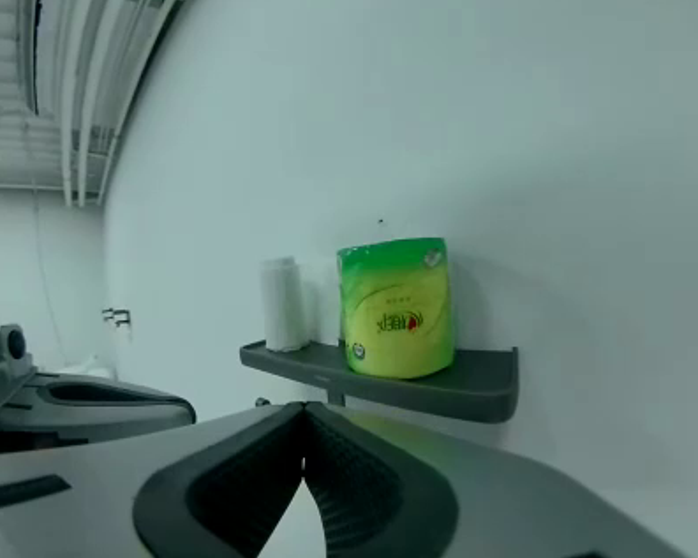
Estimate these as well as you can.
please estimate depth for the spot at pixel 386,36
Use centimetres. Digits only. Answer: 25.0
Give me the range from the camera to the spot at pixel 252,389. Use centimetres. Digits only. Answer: 46.2
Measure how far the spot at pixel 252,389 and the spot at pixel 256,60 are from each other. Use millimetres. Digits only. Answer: 639
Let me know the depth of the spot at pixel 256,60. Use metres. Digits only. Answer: 0.400
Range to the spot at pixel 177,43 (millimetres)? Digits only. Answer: 752
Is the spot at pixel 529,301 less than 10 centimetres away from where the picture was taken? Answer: nope
